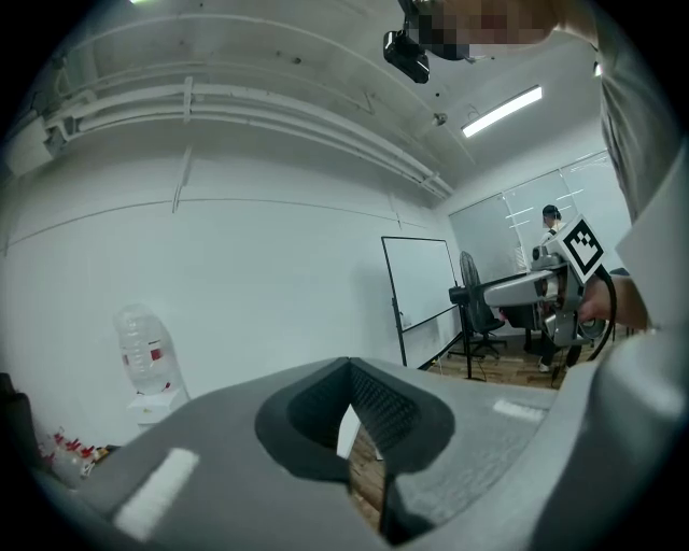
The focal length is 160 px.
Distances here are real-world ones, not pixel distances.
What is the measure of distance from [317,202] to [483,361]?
273.7 centimetres

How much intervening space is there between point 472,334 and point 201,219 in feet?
12.677

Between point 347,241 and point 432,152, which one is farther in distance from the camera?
point 432,152

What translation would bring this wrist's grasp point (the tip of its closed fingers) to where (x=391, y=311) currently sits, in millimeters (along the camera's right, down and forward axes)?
(487, 331, 1622)

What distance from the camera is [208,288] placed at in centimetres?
88.9

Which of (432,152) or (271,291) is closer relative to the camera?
(271,291)

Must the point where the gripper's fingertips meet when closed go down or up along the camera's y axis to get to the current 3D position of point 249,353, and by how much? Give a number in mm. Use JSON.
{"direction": "down", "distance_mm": 470}

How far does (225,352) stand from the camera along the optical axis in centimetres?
86.8

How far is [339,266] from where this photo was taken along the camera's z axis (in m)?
1.491

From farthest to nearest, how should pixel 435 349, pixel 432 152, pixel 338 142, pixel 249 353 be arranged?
1. pixel 432 152
2. pixel 435 349
3. pixel 338 142
4. pixel 249 353

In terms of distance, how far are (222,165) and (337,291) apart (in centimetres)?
154.5

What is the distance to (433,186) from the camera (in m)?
2.277

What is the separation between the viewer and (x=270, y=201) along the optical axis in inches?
49.04

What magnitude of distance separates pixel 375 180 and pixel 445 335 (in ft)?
8.543

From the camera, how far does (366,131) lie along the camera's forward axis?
4.106ft

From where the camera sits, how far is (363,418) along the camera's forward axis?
8.5 centimetres

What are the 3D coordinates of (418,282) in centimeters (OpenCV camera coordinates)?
(71.8, 5.8, 154.4)

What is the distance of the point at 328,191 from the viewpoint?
5.286 feet

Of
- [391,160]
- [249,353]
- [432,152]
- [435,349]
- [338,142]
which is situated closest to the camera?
[249,353]

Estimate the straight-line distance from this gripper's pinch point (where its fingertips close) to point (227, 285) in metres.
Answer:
1.184

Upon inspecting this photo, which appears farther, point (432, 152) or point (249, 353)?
point (432, 152)

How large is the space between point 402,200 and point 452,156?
1.697m

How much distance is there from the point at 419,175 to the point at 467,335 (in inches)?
85.70

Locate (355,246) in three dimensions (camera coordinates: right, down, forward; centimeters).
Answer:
(9.7, -30.5, 164.1)

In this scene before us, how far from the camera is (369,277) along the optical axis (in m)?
1.663

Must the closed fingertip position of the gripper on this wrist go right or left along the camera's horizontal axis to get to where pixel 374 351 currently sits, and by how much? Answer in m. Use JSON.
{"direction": "right", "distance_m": 0.264}

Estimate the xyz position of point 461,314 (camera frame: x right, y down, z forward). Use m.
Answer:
(1.192, 0.396, 1.461)
